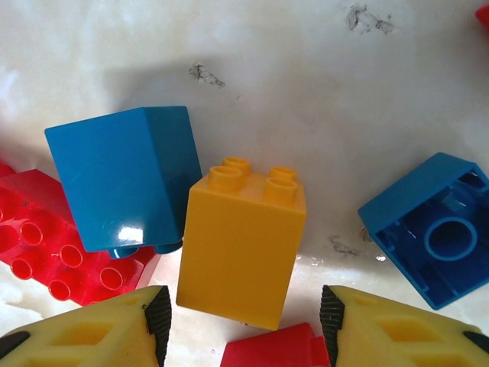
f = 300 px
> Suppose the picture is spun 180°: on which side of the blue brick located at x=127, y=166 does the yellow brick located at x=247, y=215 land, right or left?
left
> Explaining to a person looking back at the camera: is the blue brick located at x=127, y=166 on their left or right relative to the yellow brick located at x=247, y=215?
right
